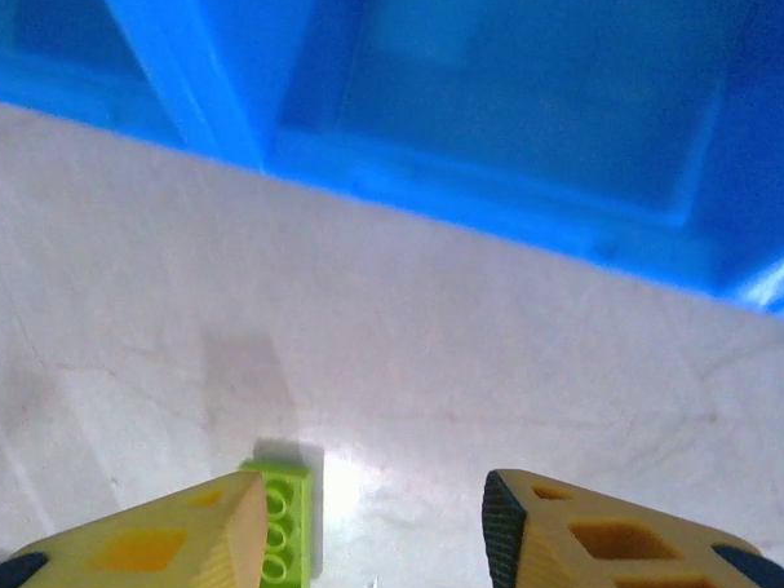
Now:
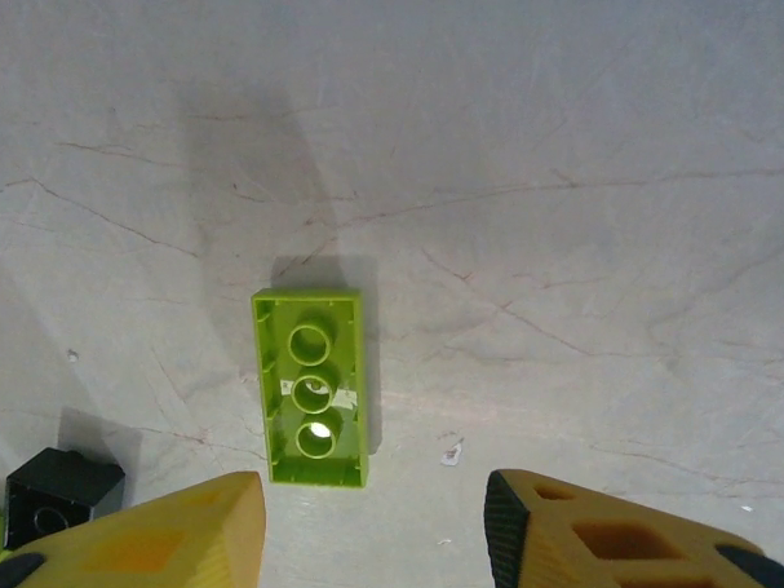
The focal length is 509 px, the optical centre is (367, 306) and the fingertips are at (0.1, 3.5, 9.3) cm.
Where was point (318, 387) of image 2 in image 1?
[277, 531]
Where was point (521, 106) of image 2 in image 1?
[419, 366]
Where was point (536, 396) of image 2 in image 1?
[430, 552]
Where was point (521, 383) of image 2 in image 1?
[420, 542]
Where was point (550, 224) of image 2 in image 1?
[439, 440]
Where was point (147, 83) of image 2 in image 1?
[184, 318]
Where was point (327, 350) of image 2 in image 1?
[284, 508]
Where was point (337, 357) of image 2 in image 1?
[292, 512]
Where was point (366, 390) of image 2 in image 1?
[311, 535]
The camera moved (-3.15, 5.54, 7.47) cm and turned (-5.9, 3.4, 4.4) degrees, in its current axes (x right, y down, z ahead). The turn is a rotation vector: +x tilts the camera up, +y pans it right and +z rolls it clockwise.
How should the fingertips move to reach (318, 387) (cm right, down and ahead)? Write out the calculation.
Same point in image 1: (277, 531)
Lens distortion: small
With the camera's turn undone = (277, 531) rotated by (5.9, -3.4, -4.4) degrees = (265, 480)
Shift in y = 480 - 387 = 93 px
Pixels from centre = 480 - 306 = 174 px
Depth = (focal length · move down - pixels from centre · move ahead) / shift = (509 · 5.54 - 174 · 7.47) / 93 = (2819.86 - 1299.78) / 93 = 1520.08 / 93 = 16.3 cm
Right of the camera = (x - centre x) · depth / focal length = (318 - 367) · 16.3 / 509 = -1.6 cm
Down from the camera = (y - centre y) · depth / focal length = (387 - 306) · 16.3 / 509 = 2.6 cm
Offset = (right, down, depth) - fingertips = (-1.6, 2.6, 16.3) - (0.1, 3.5, 9.3) = (-1.7, -0.9, 7.0) cm
Would closing now pinch that exact spot? no
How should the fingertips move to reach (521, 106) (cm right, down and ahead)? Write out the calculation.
Same point in image 1: (419, 366)
Lens distortion: small
With the camera's turn undone = (419, 366) rotated by (5.9, -3.4, -4.4) degrees = (391, 310)
Shift in y = 310 - 106 = 204 px
Pixels from centre = 310 - 306 = 4 px
Depth = (focal length · move down - pixels from centre · move ahead) / shift = (509 · 5.54 - 4 · 7.47) / 204 = (2819.86 - 29.88) / 204 = 2789.98 / 204 = 13.7 cm
Right of the camera = (x - centre x) · depth / focal length = (521 - 367) · 13.7 / 509 = 4.1 cm
Down from the camera = (y - centre y) · depth / focal length = (106 - 306) · 13.7 / 509 = -5.4 cm
Offset = (right, down, depth) - fingertips = (4.1, -5.4, 13.7) - (0.1, 3.5, 9.3) = (4.0, -8.9, 4.4) cm
Would closing now pinch that exact spot? no
